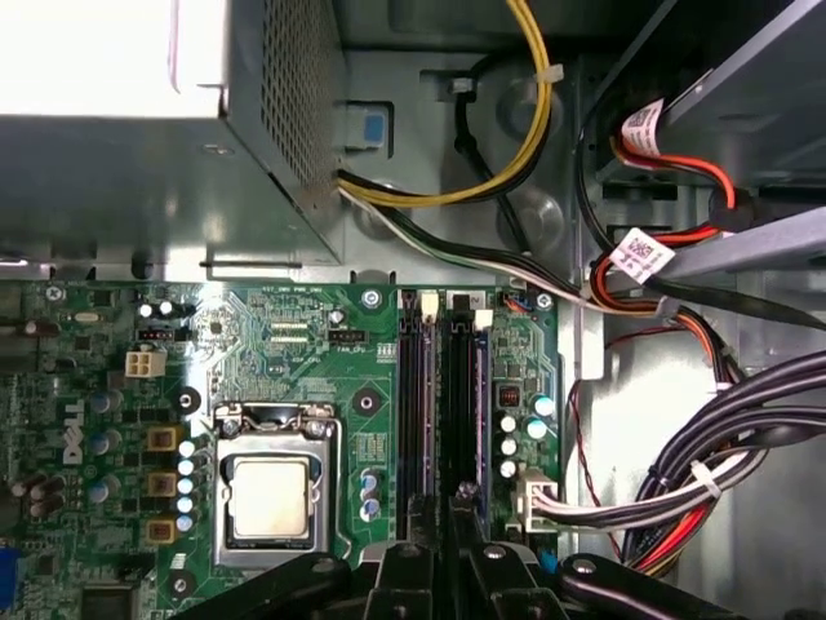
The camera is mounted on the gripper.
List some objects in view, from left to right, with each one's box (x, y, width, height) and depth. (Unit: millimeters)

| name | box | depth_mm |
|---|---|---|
| green computer motherboard | [0, 282, 559, 338] | 203 |
| metal power supply unit | [0, 0, 826, 620] | 215 |
| white power connector | [125, 350, 41, 28] | 200 |
| silver CPU processor | [213, 416, 128, 154] | 205 |
| black cable bundle | [378, 208, 201, 86] | 211 |
| red cable | [618, 137, 118, 72] | 169 |
| black cable bundle | [622, 351, 204, 212] | 158 |
| red cable | [636, 506, 73, 65] | 161 |
| red cable | [653, 225, 66, 20] | 152 |

